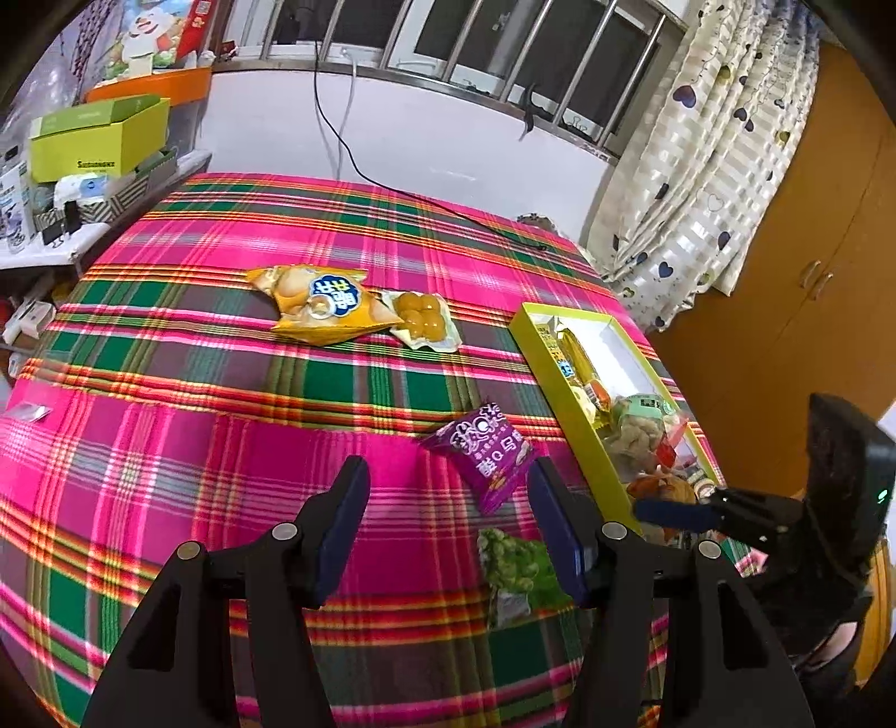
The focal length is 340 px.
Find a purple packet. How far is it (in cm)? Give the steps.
Location: (493, 458)
Edge pixels: (460, 474), (513, 428)
Apparent size = sqrt((513 - 460)**2 + (474 - 428)**2) = 70 px
Physical size ~ 4.6 cm
Distance = focal length * physical size / apparent size = 340 * 4.6 / 70 = 22.3 cm
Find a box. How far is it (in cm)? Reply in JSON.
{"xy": [623, 370], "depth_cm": 38.0}
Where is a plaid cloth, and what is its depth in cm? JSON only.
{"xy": [188, 423], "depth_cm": 17.8}
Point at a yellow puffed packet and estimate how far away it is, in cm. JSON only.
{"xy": [325, 307], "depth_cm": 23.0}
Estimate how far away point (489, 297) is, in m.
0.39
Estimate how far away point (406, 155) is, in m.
0.67
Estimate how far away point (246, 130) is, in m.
0.54
